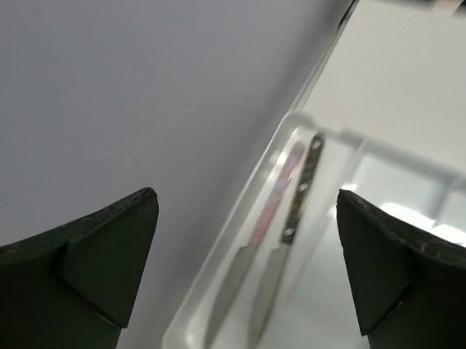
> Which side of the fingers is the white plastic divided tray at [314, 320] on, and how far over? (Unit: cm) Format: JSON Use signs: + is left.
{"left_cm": -5.7}
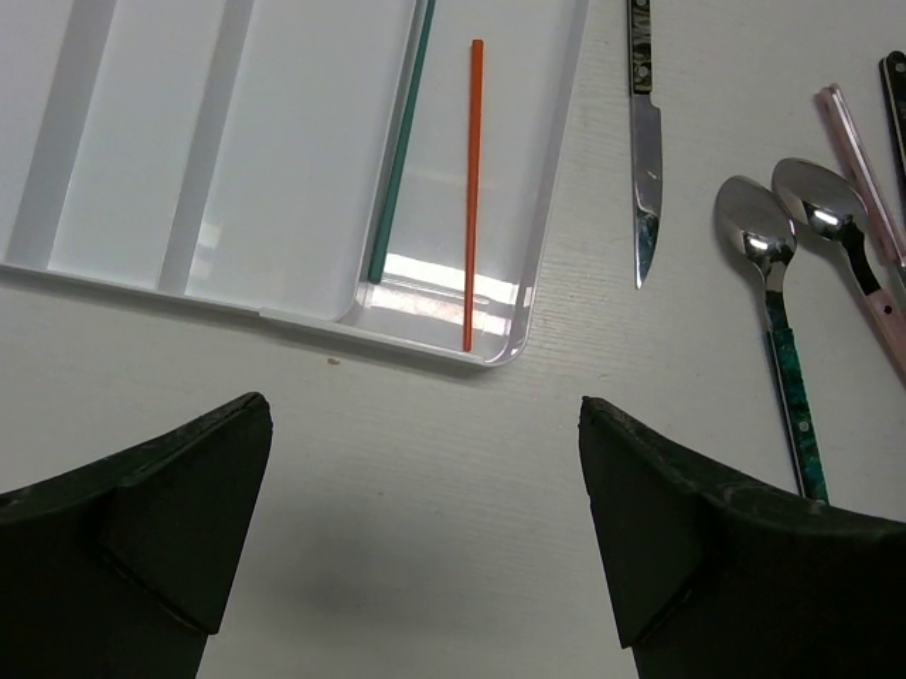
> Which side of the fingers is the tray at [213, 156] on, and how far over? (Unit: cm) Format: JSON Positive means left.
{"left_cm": 13.0}
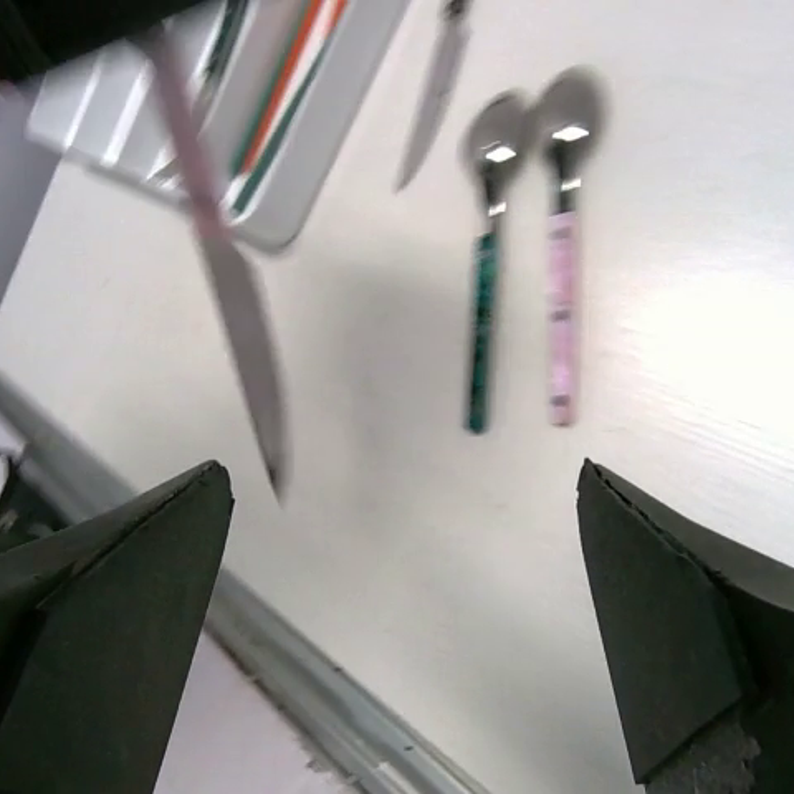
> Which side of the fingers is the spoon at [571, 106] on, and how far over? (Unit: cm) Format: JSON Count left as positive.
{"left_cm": -8.5}
